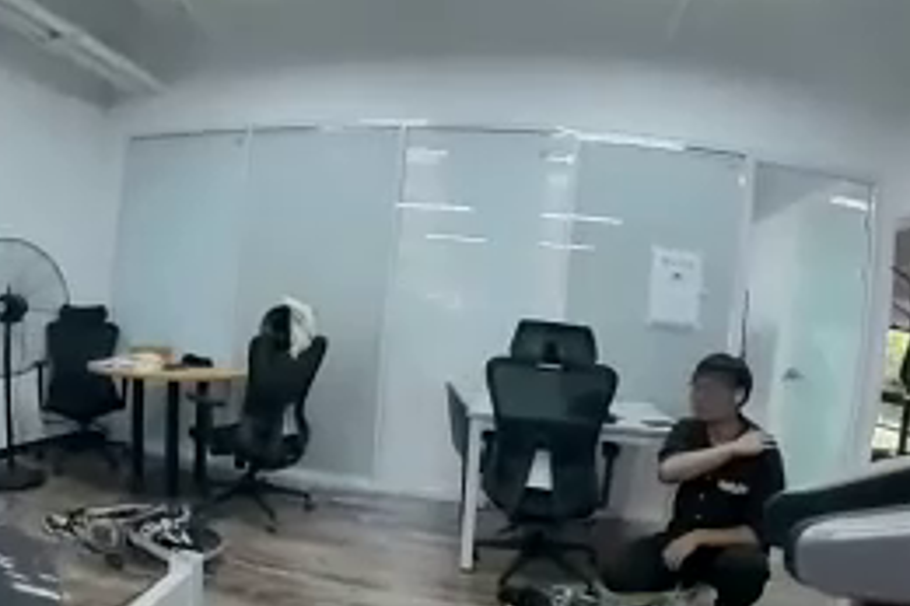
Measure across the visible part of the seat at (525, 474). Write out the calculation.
Actual span: about 47.2 cm
Edge pixels: (483, 473), (599, 478)
Apparent span = sqrt((599 - 483)^2 + (478 - 473)^2) = 116 px
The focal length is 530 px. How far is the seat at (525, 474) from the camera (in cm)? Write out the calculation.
Depth = focal length * actual span / apparent span = 530 * 47.2 / 116 = 215.7 cm
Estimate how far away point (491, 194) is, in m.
3.055
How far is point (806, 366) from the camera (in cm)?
296.1
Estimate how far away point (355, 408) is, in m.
3.240
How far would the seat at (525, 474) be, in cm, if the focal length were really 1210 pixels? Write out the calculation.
Depth = focal length * actual span / apparent span = 1210 * 47.2 / 116 = 492.3 cm
